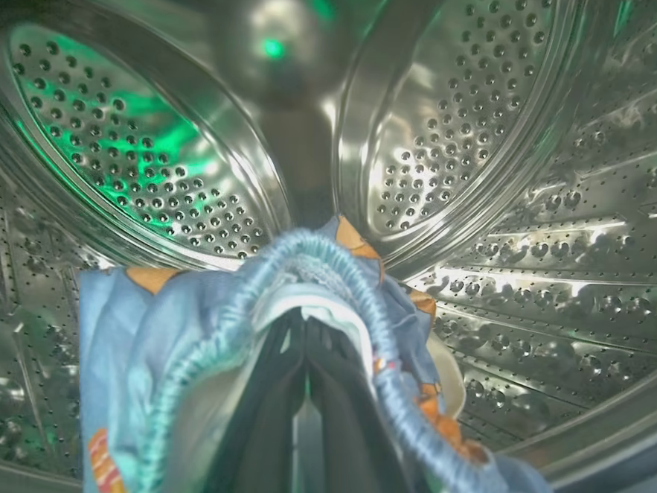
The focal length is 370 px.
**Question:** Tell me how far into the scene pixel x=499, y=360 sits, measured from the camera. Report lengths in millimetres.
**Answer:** In this image, the depth of pixel x=499, y=360 is roughly 267 mm.

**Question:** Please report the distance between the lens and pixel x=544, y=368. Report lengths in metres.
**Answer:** Along the camera's viewing axis, pixel x=544, y=368 is 0.244 m out.

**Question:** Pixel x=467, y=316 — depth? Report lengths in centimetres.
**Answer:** From the viewpoint of this photo, pixel x=467, y=316 is 30.6 cm away.

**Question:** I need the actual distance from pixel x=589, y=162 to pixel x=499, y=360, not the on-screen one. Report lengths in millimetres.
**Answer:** The segment joining pixel x=589, y=162 and pixel x=499, y=360 has a length of 157 mm.

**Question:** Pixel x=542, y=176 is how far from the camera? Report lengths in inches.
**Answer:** The depth of pixel x=542, y=176 is 11.6 in.

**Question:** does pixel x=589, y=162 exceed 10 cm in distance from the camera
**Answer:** Yep

